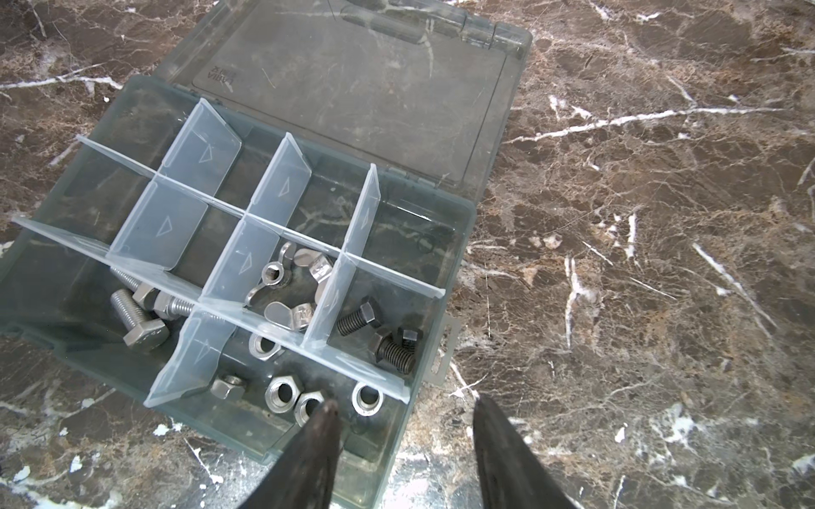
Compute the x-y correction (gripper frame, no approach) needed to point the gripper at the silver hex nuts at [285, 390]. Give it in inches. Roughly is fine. Left 4 inches; down 4 inches
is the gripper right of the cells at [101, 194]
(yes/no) Yes
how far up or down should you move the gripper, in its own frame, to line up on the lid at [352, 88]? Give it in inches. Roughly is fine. Up 4 inches
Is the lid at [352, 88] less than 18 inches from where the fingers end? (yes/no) Yes
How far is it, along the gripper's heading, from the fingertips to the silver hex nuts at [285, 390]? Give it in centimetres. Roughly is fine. Approx. 9 centimetres
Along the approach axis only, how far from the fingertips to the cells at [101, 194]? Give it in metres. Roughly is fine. Approx. 0.20 metres
